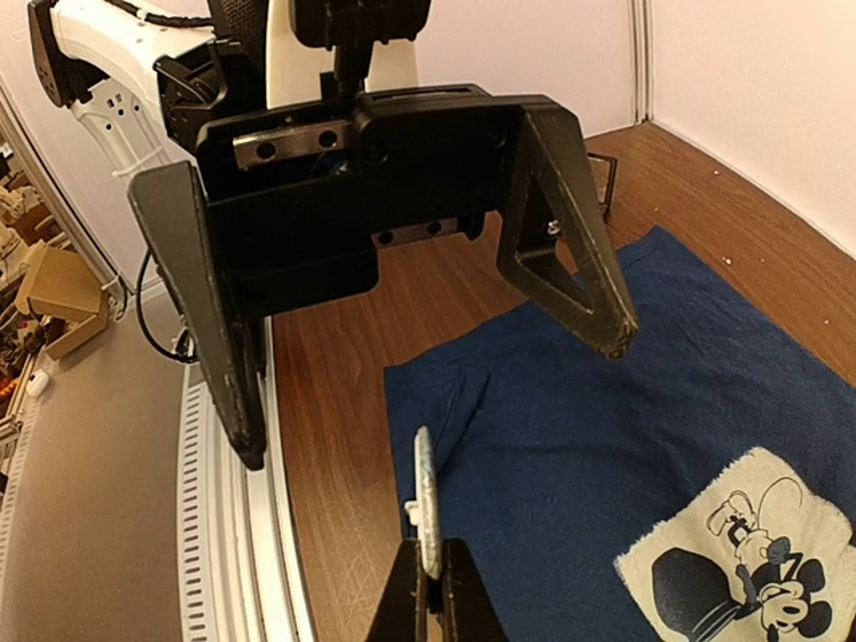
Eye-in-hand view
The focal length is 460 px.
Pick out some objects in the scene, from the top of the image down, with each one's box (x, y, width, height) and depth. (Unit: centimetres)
- navy blue t-shirt: [387, 229, 469, 413], 29.8 cm
- cardboard box: [15, 245, 91, 79], 58.7 cm
- cardboard box: [44, 294, 66, 67], 59.5 cm

